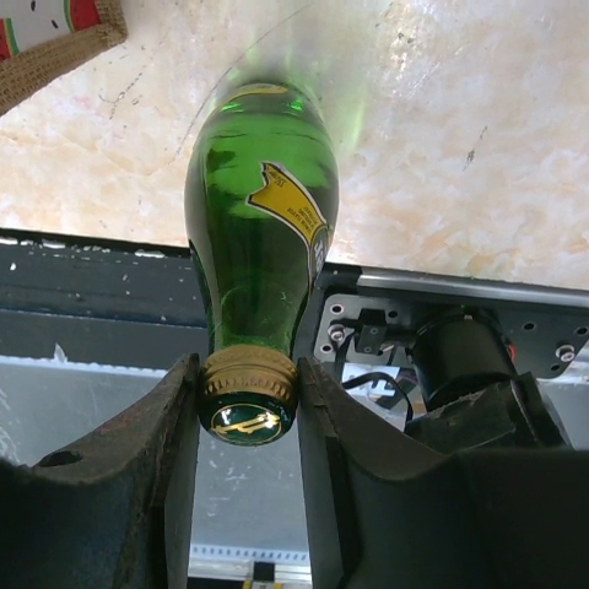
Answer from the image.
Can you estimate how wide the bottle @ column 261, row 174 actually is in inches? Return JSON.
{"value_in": 1.8}

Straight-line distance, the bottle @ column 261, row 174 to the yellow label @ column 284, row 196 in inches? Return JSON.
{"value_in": 0.5}

